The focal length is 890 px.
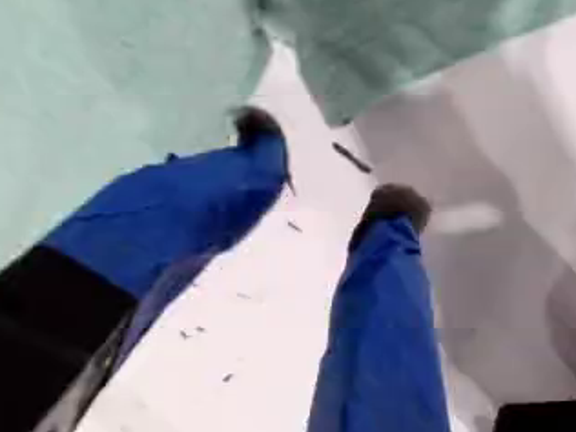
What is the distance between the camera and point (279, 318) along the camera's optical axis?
13.22 inches

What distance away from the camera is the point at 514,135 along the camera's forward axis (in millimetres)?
270

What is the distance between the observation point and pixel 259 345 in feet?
1.134

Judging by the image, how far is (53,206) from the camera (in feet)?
1.115

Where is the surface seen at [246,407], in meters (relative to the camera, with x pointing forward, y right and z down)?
(0.364, -0.017, 0.079)

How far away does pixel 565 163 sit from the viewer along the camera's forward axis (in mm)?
268

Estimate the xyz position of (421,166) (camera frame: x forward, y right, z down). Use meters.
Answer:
(0.283, 0.043, -0.016)

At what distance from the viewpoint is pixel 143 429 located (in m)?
0.393

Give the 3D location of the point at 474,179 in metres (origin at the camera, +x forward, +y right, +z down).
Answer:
(0.281, 0.059, -0.012)

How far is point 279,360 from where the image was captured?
0.346 m

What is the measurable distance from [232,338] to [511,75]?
152 millimetres

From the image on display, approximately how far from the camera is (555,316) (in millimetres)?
295

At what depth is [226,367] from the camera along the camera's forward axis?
0.357 meters
